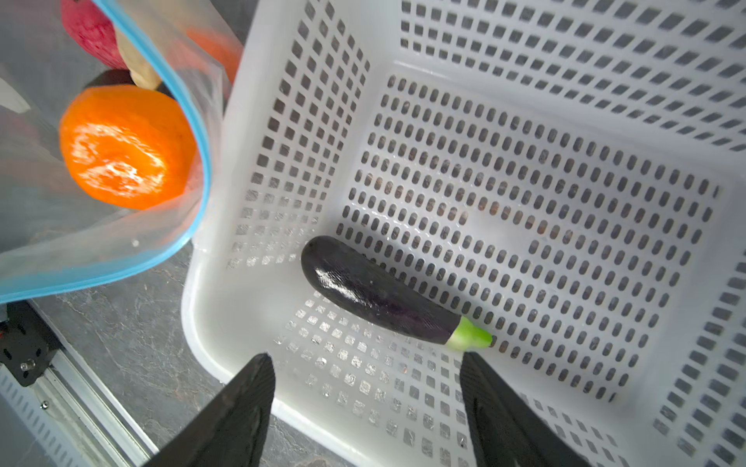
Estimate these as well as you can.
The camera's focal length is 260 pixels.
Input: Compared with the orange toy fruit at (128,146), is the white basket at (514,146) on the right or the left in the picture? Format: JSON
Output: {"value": "right"}
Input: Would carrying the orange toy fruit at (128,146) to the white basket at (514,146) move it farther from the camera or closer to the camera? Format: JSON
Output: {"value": "farther"}
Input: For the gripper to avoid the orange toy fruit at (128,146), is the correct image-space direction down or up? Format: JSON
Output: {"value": "down"}
